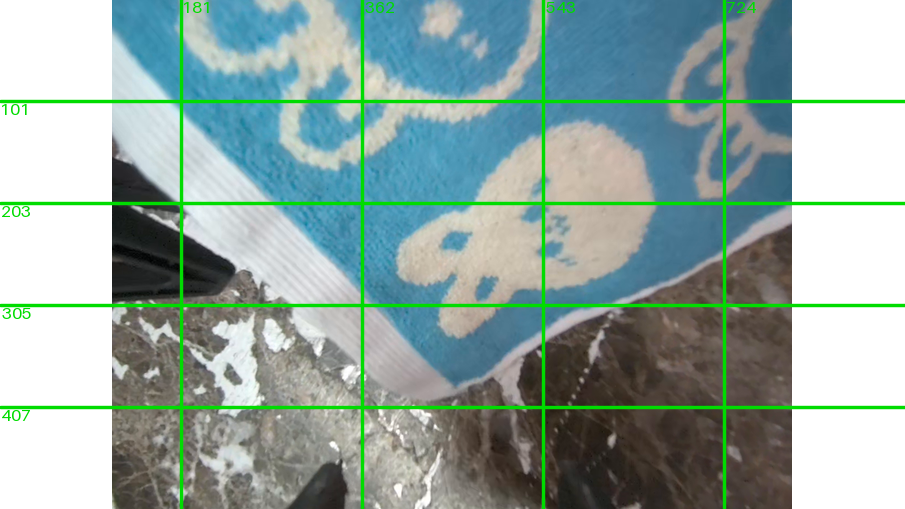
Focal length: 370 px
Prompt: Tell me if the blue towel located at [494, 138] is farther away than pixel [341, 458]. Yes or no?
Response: No

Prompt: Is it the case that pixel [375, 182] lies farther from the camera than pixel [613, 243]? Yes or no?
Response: No

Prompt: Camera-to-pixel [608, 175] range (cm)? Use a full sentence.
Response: Seen from the camera, pixel [608, 175] lies at a depth of 10 cm.

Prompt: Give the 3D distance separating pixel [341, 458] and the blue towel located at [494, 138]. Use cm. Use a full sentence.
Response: The estimated distance from the blue towel located at [494, 138] to pixel [341, 458] is 12 cm.

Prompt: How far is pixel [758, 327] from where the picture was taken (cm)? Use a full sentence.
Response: Pixel [758, 327] sits 11 cm from the camera.

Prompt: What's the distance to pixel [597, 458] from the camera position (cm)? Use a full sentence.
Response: Pixel [597, 458] has a depth from the camera of 12 cm.

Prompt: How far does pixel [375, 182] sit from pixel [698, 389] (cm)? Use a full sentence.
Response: The vector from pixel [698, 389] to pixel [375, 182] has a length of 11 cm.

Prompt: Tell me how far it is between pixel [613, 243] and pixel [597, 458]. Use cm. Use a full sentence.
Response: A string stretched from pixel [613, 243] to pixel [597, 458] would measure 7 cm.

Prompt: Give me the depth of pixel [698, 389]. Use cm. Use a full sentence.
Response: In camera coordinates, pixel [698, 389] has a depth of 12 cm.

